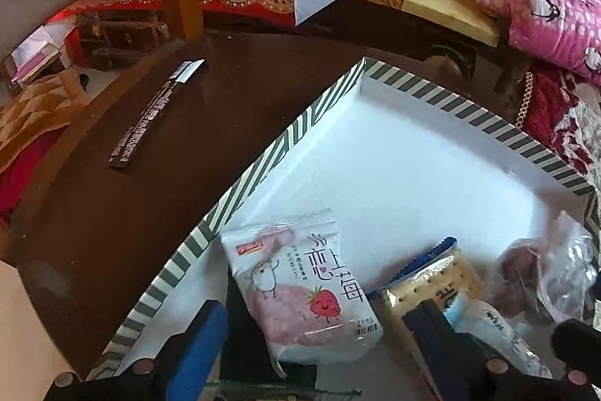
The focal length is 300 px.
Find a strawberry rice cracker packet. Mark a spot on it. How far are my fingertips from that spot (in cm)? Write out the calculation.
Where the fingertips would meet: at (320, 301), depth ≈ 13.1 cm
Strawberry rice cracker packet: at (309, 305), depth ≈ 13.1 cm
Forward = object depth - fingertip depth = 13.1 - 13.1 = 0.0 cm
Right of the fingertips ≈ -0.5 cm
Down from the fingertips ≈ 0.2 cm
Total distance = sqrt(forward^2 + right^2 + down^2) = sqrt(0.0^2 + (-0.5)^2 + 0.2^2) = 0.5 cm
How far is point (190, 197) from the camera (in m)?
0.191
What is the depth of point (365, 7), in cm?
40.1
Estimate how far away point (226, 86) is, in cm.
24.6
